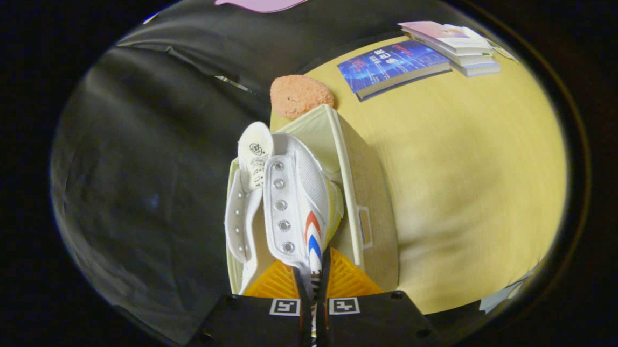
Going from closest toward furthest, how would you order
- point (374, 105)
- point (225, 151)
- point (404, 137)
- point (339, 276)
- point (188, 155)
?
point (339, 276) → point (404, 137) → point (374, 105) → point (188, 155) → point (225, 151)

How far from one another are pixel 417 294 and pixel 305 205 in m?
0.274

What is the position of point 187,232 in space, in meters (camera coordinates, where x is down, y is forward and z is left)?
(0.180, 0.382, 0.343)

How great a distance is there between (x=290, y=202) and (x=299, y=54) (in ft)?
2.276

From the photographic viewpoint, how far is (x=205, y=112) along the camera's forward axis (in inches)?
20.02

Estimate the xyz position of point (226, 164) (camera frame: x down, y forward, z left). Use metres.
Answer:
(-0.038, 0.537, 0.273)

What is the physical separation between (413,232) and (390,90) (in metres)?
0.330

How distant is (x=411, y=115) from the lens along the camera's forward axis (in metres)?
0.278

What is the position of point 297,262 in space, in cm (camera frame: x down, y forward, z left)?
(6.7, 10.2, 0.8)

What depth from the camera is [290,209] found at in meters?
0.115

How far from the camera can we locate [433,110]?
0.822ft

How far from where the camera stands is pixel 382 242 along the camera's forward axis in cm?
16.3

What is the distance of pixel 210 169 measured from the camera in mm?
489

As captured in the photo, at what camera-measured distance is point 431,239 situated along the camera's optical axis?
0.201 meters

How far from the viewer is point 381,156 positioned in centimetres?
29.8

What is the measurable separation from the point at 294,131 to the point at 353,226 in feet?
0.468

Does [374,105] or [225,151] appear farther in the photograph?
[225,151]

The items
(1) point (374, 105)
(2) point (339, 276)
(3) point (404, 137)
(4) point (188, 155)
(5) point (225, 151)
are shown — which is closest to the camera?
(2) point (339, 276)

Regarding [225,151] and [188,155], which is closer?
[188,155]

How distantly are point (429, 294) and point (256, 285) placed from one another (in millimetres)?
281

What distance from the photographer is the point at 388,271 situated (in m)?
0.163

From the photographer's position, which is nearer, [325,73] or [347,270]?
[347,270]

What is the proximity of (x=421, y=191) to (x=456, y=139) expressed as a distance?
4.88 inches
